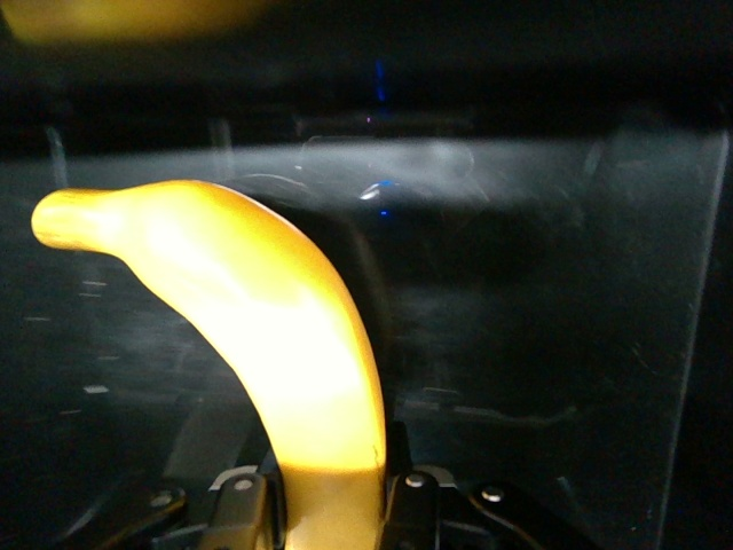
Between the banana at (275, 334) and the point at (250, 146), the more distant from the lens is the point at (250, 146).
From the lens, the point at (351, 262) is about 15.9 centimetres away.
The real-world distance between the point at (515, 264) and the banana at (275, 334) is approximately 8.9 centimetres.
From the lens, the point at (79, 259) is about 16.6 centimetres away.
